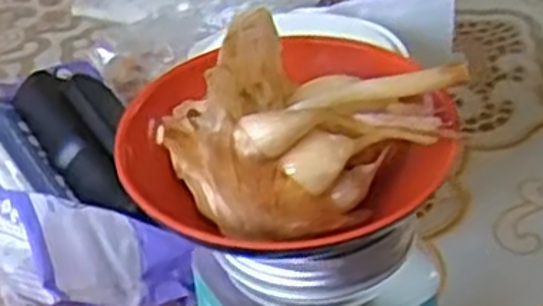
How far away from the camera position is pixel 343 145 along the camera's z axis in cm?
24.0

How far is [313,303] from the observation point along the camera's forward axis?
27.9 centimetres

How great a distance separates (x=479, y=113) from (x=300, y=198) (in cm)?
32.6

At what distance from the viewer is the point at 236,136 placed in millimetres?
237

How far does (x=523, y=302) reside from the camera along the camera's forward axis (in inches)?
17.10

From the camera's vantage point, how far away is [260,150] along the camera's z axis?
236 mm

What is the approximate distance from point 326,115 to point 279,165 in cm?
1.8

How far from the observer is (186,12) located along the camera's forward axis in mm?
517

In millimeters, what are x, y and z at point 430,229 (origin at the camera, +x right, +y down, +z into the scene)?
(80, 39, 473)

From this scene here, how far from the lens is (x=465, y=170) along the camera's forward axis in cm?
50.5

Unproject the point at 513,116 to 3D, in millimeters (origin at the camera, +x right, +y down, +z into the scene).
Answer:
(137, -20, 541)

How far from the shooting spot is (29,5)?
674mm

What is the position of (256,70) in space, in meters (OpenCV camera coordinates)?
(-0.004, -0.023, 0.264)

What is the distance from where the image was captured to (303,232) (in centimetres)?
25.1
